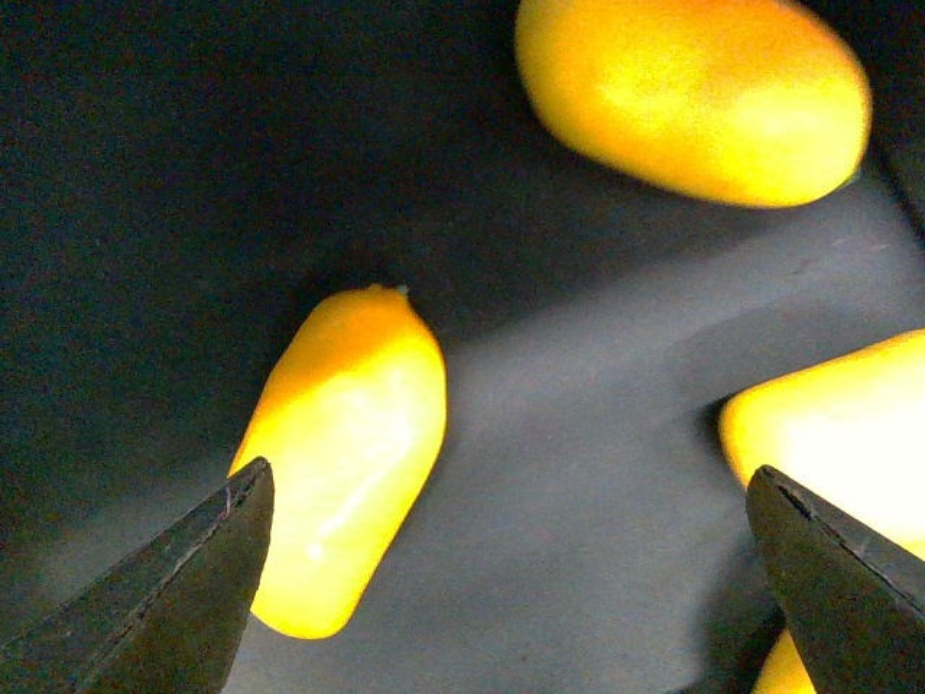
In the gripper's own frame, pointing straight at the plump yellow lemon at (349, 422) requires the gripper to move down.
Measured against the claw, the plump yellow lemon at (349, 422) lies left.
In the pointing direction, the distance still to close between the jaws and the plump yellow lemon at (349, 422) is 5.9 centimetres.
